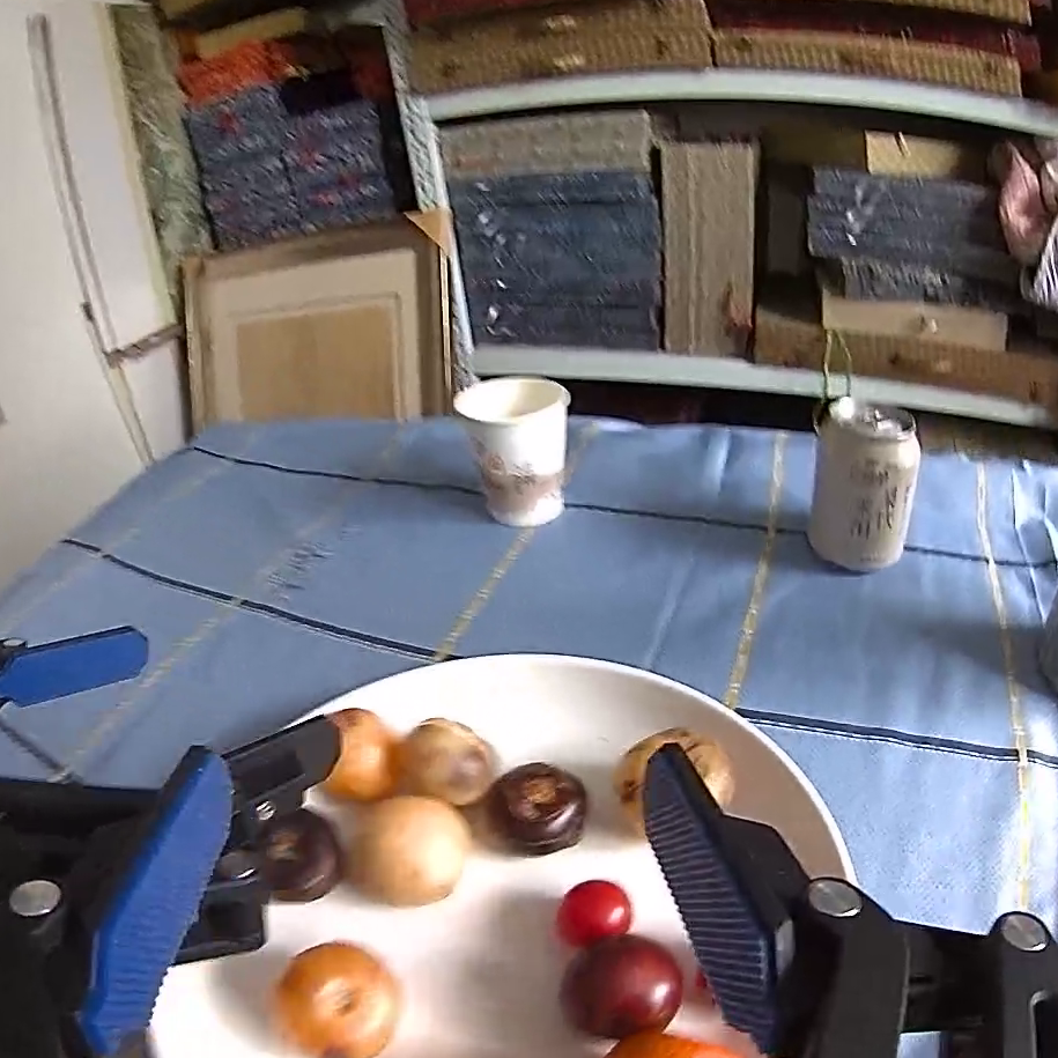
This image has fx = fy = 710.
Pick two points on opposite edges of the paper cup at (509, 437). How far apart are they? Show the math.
Physical size ≈ 10.0 cm
Endpoints: (505, 523), (512, 378)
Size in the image = √((512 − 505)² + (523 − 378)²) = 145 px
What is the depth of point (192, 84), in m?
1.311
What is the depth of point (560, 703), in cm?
31.2
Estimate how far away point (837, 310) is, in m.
1.005
